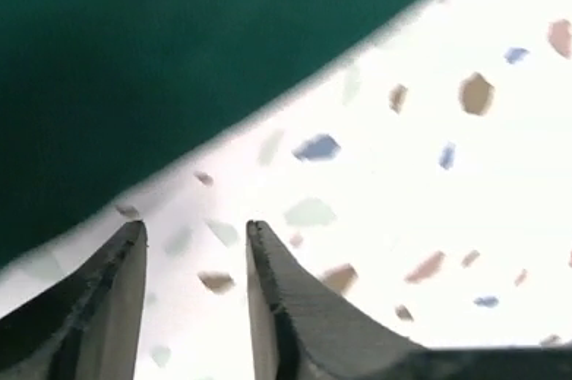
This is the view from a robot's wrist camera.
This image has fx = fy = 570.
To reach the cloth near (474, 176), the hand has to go right.
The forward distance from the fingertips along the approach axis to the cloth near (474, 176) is 5.3 cm.
